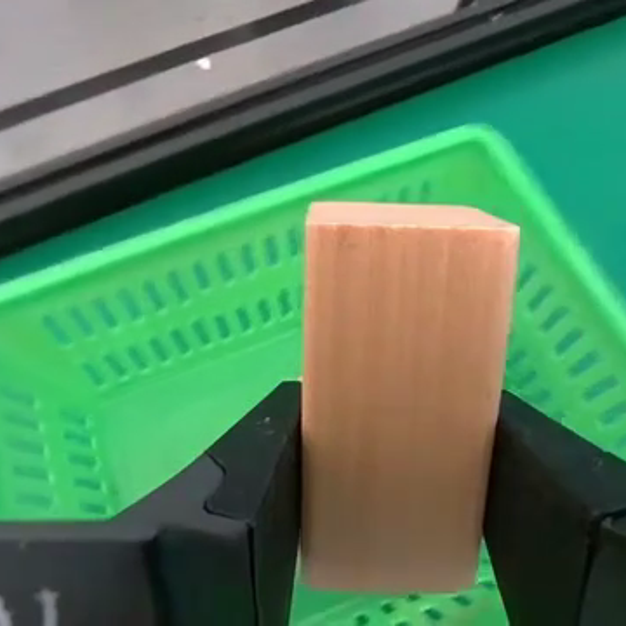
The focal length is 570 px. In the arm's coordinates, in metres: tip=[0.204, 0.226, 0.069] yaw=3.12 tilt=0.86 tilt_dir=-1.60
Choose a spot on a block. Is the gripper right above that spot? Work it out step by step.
Block: pixel (412, 263)
Where the gripper would land: (381, 416)
Offset right in the image ≈ 0.001 m
Offset up in the image ≈ 0.008 m
Image right, in the arm's axes = (cos(yaw), sin(yaw)) = (cos(3.12), sin(3.12)) = (-1.000, 0.022)
Image up, in the arm's axes = (-sin(yaw), cos(yaw)) = (-0.022, -1.000)
Move = offset right · image right + offset up · image up = 0.001 · (-1.000, 0.022) + 0.008 · (-0.022, -1.000) = (-0.001, -0.008) m
New position = tip + move = (0.204, 0.226) + (-0.001, -0.008) = (0.203, 0.218) m
Length of the move = √((-0.001)² + (-0.008)²) = 0.008 m
Lined up (within 0.02 m)? 0.008 < 0.02, so yes
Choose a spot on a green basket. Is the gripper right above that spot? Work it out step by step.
Green basket: pixel (122, 350)
Where the gripper would land: (381, 416)
Offset right in the image ≈ -0.072 m
Offset up in the image ≈ 0.036 m
Image right, in the arm's axes = (cos(yaw), sin(yaw)) = (cos(3.12), sin(3.12)) = (-1.000, 0.022)
Image up, in the arm's axes = (-sin(yaw), cos(yaw)) = (-0.022, -1.000)
Move = offset right · image right + offset up · image up = -0.072 · (-1.000, 0.022) + 0.036 · (-0.022, -1.000) = (0.071, -0.038) m
New position = tip + move = (0.204, 0.226) + (0.071, -0.038) = (0.275, 0.188) m
Length of the move = √(0.071² + (-0.038)²) = 0.081 m
Lined up (within 0.02 m)? 0.081 ≥ 0.02, so no
